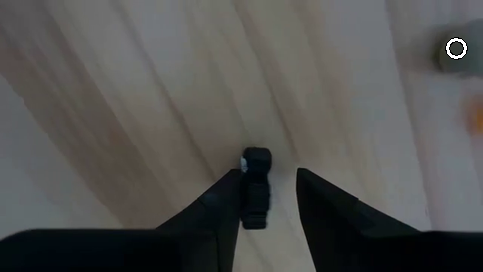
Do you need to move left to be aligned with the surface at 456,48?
no
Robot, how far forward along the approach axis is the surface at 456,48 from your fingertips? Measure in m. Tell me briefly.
About 0.012 m.
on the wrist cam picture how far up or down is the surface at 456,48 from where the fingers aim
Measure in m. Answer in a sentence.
The surface at 456,48 is 0.055 m up.
